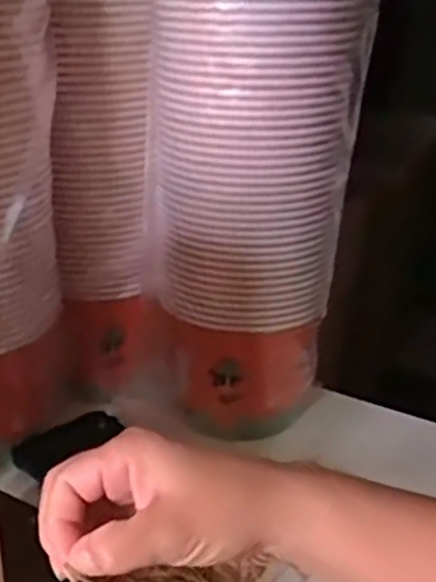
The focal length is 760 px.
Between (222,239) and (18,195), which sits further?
(222,239)

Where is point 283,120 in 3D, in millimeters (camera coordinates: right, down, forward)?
(53, -141, 661)

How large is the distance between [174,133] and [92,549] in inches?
17.75

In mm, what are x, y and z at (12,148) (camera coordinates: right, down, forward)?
(-162, -111, 597)

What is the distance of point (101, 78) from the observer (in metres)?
0.70

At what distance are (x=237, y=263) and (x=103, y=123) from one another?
7.10 inches

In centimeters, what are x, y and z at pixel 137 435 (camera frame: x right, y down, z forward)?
(-3.8, 6.8, 35.2)

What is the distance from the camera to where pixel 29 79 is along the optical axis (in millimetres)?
594

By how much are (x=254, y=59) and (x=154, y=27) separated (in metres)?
0.10

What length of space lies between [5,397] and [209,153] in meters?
0.29

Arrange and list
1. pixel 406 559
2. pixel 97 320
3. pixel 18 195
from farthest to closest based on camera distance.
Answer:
pixel 97 320 → pixel 18 195 → pixel 406 559

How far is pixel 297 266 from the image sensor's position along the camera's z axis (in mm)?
736

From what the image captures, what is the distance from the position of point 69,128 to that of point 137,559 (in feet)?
1.60

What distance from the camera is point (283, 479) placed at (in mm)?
349

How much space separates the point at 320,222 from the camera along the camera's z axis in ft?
2.38

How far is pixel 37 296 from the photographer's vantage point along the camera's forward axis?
69.0 centimetres

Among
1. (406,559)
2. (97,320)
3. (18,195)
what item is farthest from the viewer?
(97,320)

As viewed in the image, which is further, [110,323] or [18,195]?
[110,323]

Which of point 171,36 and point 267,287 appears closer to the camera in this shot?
point 171,36

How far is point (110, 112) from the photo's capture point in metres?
0.71

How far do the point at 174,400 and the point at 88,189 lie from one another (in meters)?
0.23

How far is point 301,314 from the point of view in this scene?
0.76m

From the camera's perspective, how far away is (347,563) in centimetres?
35.1
